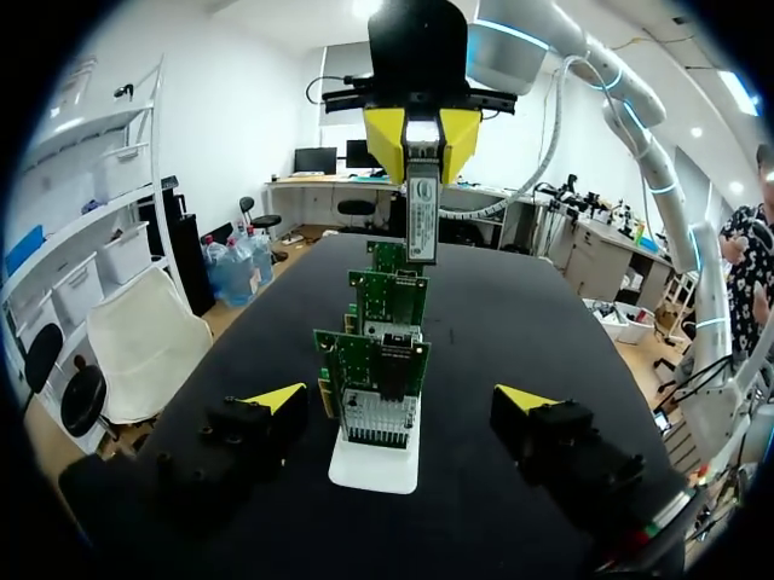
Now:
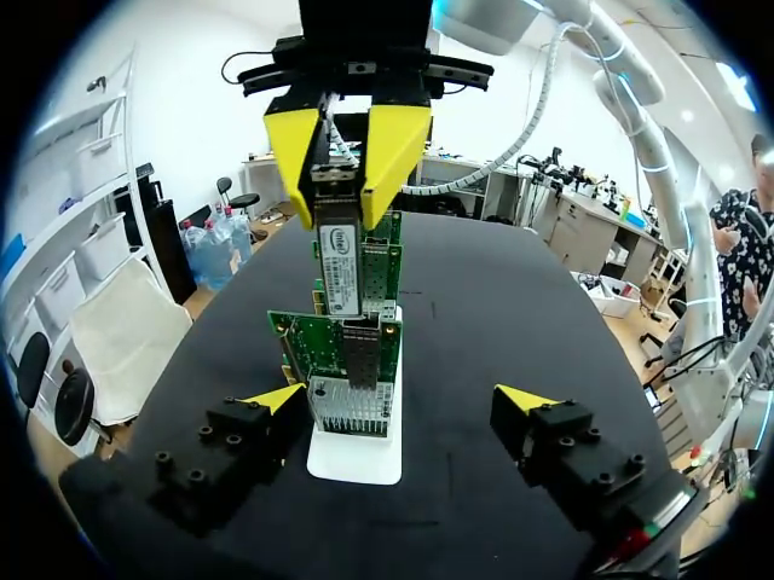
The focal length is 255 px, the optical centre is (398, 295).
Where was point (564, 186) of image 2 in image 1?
[579, 213]
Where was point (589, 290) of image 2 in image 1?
[604, 317]
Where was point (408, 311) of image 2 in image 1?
[431, 335]
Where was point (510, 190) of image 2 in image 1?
[528, 218]
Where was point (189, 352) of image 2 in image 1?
[215, 361]
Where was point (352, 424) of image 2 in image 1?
[376, 435]
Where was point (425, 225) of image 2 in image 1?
[445, 254]
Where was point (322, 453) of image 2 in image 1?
[343, 462]
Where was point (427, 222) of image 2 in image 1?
[447, 252]
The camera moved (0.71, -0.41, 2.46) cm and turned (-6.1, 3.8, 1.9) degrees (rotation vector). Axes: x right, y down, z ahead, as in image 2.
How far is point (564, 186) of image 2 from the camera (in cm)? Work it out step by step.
Match in image 1: (579, 213)
Lens distortion: too large to triangulate
Depth ≈ 164.9 cm
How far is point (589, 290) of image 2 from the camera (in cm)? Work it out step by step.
Match in image 1: (604, 317)
Lens distortion: too large to triangulate
Depth ≈ 153.8 cm
